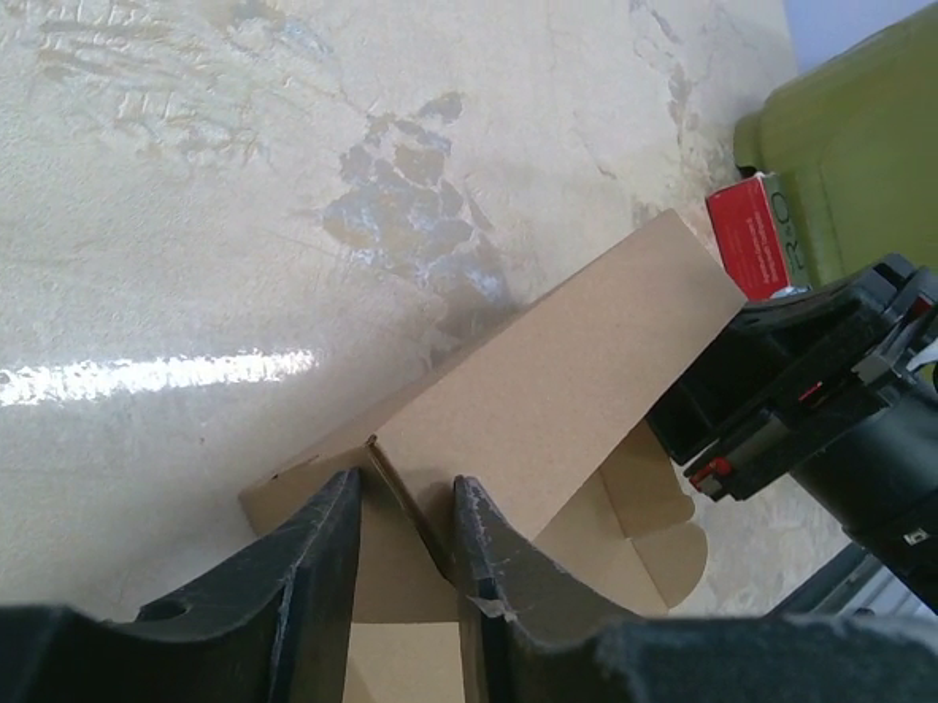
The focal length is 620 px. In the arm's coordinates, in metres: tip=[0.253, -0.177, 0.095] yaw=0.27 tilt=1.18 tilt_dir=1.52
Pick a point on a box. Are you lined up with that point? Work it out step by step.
Box: at (753, 221)
Going straight down, the gripper lands at: (406, 488)
Offset right in the picture ≈ 0.346 m
Offset up in the picture ≈ 0.208 m
Picture right, in the arm's axes = (cos(yaw), sin(yaw)) = (cos(0.27), sin(0.27)) = (0.964, 0.267)
Picture up, in the arm's axes = (-sin(yaw), cos(yaw)) = (-0.267, 0.964)
Move = offset right × picture right + offset up × picture up = 0.346 × (0.964, 0.267) + 0.208 × (-0.267, 0.964) = (0.278, 0.293) m
Goal = tip + move = (0.253, -0.177) + (0.278, 0.293) = (0.531, 0.116) m
Distance to move = √(0.278² + 0.293²) = 0.404 m
Lined up (within 0.02 m)? 0.404 ≥ 0.02, so no
